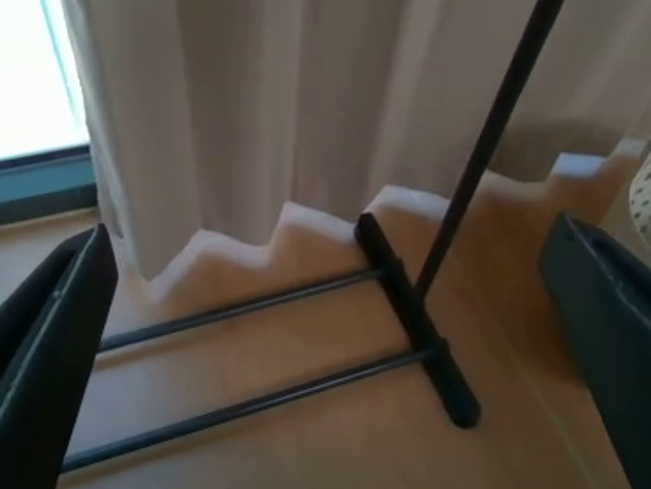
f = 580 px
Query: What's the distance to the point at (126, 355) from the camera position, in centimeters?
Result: Roughly 87.8 centimeters.
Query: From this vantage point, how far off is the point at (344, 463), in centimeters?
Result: The point at (344, 463) sits about 81.7 centimeters away.
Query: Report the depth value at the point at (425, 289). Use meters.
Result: It's 0.924 meters away.
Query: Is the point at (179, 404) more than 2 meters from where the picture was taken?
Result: no
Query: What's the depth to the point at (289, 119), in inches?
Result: I'd say 35.4 inches.
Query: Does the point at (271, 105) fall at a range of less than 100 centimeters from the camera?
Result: yes
